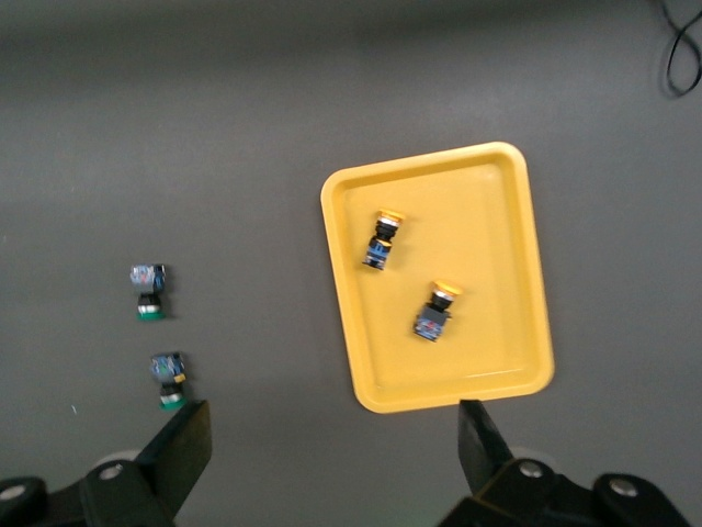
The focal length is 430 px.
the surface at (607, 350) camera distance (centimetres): 57.7
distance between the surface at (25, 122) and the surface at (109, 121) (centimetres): 13.1
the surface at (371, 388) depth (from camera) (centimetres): 59.7
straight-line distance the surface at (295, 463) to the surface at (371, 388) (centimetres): 17.5
